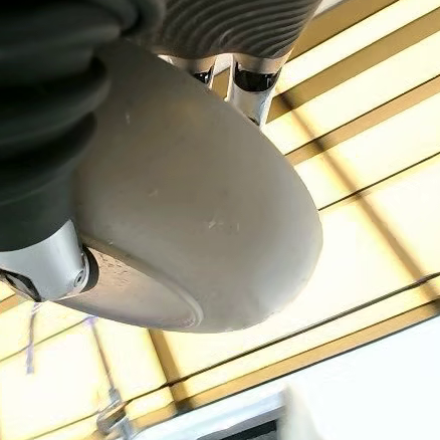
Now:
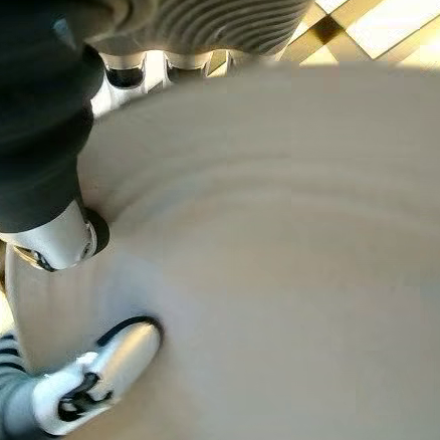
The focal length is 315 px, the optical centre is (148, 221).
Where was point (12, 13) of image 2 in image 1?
on the gripper
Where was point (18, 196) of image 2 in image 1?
on the gripper
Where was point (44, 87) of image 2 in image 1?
on the gripper
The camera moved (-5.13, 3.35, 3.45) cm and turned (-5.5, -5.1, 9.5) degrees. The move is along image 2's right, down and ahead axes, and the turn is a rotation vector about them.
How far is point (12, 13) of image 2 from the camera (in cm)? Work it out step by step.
In image 1: it moves with the camera, so can't triangulate
Depth ≈ 4.0 cm
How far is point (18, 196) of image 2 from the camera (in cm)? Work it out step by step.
In image 1: it moves with the camera, so can't triangulate
Depth ≈ 6.1 cm
